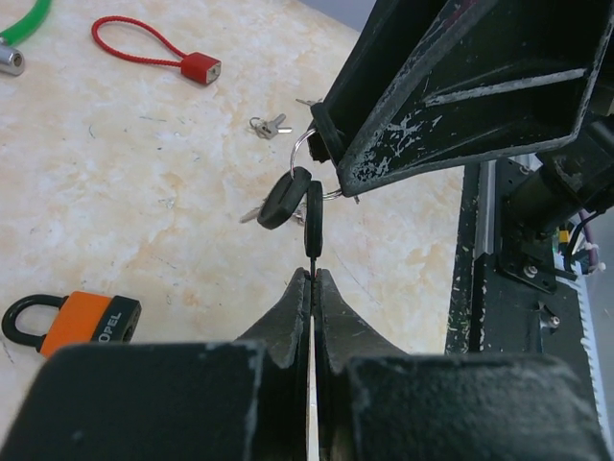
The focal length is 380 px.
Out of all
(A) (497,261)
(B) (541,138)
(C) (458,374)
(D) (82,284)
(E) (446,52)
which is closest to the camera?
(C) (458,374)

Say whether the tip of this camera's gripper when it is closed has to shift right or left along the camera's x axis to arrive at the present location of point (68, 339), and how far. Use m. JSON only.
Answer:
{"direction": "left", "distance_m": 0.144}

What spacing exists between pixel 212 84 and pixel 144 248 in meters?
0.219

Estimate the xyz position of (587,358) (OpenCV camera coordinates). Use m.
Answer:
(0.265, 0.122, 0.356)

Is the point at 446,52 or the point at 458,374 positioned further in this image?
the point at 446,52

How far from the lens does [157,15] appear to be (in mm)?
455

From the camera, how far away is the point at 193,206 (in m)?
0.320

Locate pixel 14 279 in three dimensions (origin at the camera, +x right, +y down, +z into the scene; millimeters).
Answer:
(-197, 32, 246)

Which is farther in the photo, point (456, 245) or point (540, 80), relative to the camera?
point (456, 245)

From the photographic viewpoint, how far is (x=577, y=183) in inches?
13.92

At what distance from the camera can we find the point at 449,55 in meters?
0.104

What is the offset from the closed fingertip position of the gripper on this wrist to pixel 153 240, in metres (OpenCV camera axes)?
(-0.125, -0.012, 0.142)

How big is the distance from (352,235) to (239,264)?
0.372 feet

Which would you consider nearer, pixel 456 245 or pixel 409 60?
pixel 409 60

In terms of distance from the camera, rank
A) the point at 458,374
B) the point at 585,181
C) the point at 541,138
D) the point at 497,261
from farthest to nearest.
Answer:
the point at 497,261
the point at 585,181
the point at 541,138
the point at 458,374

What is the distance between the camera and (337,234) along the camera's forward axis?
35.3 cm

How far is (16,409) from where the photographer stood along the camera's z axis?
8.25 inches

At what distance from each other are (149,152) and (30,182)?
9.3cm

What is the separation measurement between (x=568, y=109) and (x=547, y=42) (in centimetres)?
2.2

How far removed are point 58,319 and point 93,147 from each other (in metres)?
0.163

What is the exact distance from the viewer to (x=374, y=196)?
39.7 cm

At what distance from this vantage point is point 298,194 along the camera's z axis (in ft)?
0.399

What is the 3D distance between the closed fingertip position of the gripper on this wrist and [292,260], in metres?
0.173

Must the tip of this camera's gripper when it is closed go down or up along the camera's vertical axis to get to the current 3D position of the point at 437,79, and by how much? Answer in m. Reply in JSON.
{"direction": "up", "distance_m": 0.063}

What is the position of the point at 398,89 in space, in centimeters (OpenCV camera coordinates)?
(2.4, -4.0, 10.5)

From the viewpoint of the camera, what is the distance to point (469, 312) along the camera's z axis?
356 mm

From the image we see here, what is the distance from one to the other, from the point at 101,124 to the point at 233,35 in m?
0.232
